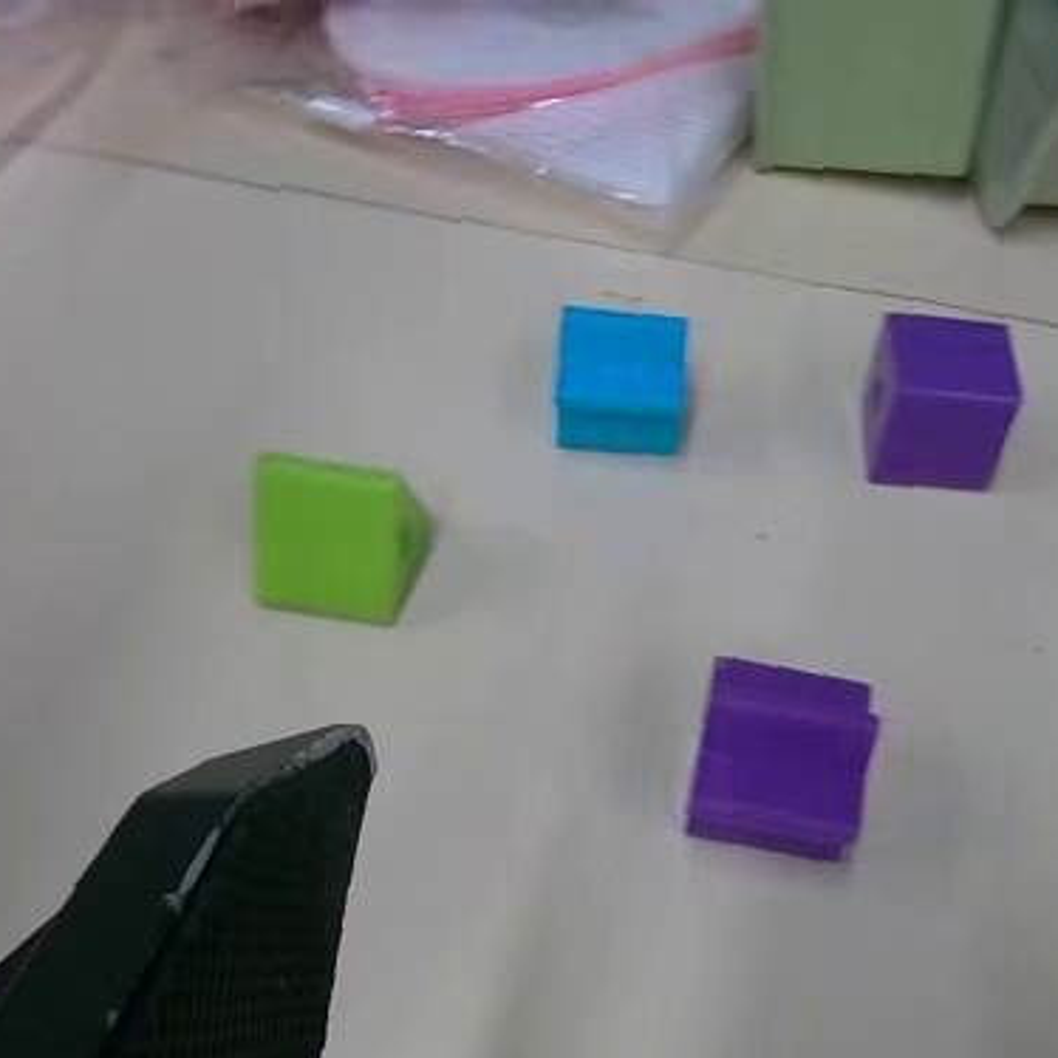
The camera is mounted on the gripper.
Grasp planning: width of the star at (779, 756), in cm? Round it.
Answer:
3 cm
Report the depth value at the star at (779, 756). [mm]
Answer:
187 mm
